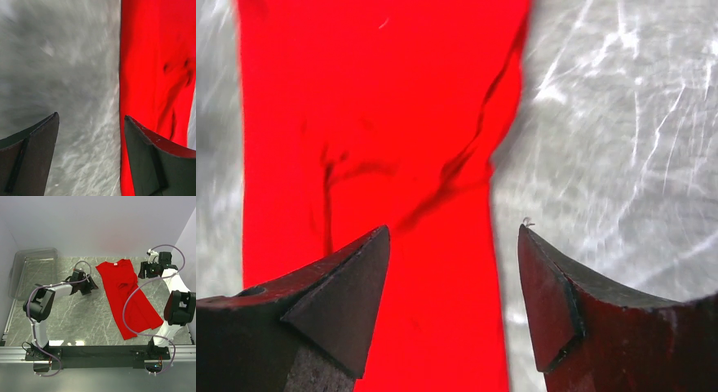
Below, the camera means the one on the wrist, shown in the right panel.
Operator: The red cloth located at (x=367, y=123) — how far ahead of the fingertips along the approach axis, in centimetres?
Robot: 14 cm
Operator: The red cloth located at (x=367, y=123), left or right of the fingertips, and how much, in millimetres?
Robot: 78 mm to the left
